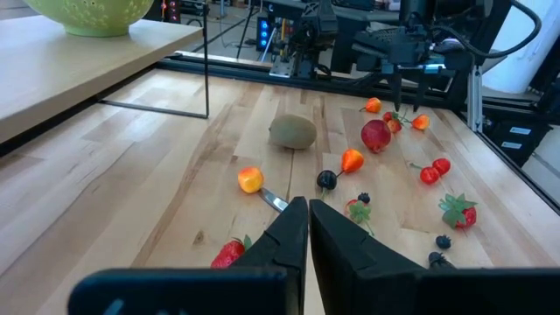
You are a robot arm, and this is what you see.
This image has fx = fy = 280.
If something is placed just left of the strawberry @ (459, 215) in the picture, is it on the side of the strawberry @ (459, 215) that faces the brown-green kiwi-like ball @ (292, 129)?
Yes

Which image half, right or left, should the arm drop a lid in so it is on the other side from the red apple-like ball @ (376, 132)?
Left

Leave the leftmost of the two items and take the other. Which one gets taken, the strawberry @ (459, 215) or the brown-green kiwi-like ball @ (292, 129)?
The strawberry

